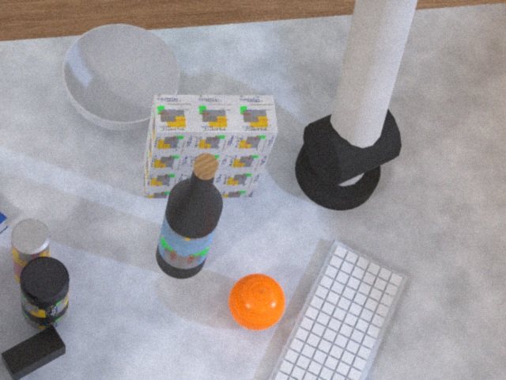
**Question:** Which one is farther, camera-wise: the bottle at (x=190, y=221) or the bowl at (x=118, y=75)? Reply in plain English.
**Answer:** The bowl is more distant.

**Question:** From where this photo was taken, how far away is the box at (x=33, y=353)? Reply in plain English.
**Answer:** The camera is 1.5 m from the box at (x=33, y=353).

**Question:** Is the can at (x=28, y=243) nearer to the point the photo was taken from than the spot at (x=107, y=38)?
**Answer:** yes

**Question:** dist the box at (x=33, y=353) to the bowl at (x=118, y=75)? Reply in plain English.
**Answer:** approx 0.5 m

**Question:** Any idea how far the spot at (x=300, y=254) is from the can at (x=28, y=243)? Reply in plain English.
**Answer:** Roughly 0.4 m.

**Question:** Looking at this photo, what's the depth of the spot at (x=435, y=132)? Reply in plain English.
**Answer:** I'd say 1.8 m.

**Question:** What distance is the spot at (x=337, y=298) from the camera at? Reply in plain English.
**Answer:** The camera is 1.6 m from the spot at (x=337, y=298).

